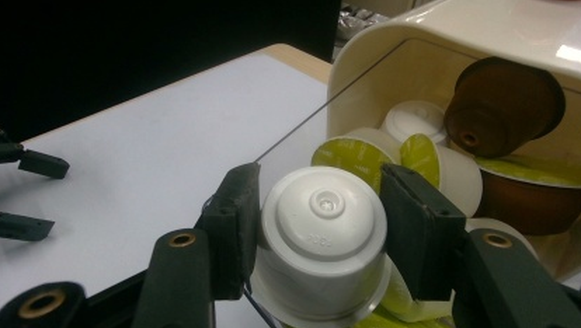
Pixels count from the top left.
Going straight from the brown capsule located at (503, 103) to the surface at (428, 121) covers 3.7 cm.
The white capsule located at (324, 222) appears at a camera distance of 8.7 cm.
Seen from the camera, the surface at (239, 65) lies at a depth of 52.0 cm.
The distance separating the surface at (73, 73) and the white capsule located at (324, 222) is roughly 56.4 cm.
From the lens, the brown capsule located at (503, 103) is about 14.3 cm away.
